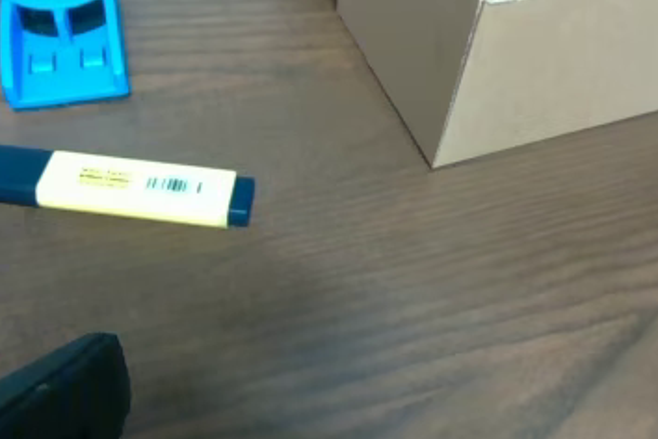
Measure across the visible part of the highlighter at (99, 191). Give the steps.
Physical size ~ 2.4 cm
Edge pixels: (97, 213), (103, 156)
Size in the image = sqrt((103 - 97)**2 + (213 - 156)**2) = 57 px
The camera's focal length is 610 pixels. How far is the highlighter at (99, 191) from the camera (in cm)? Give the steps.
Depth = focal length * physical size / size in the image = 610 * 2.4 / 57 = 25.7 cm
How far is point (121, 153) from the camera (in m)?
0.27
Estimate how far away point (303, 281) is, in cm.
24.3
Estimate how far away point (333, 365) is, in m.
0.22
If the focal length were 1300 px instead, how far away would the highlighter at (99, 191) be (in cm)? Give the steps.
Depth = focal length * physical size / size in the image = 1300 * 2.4 / 57 = 54.7 cm
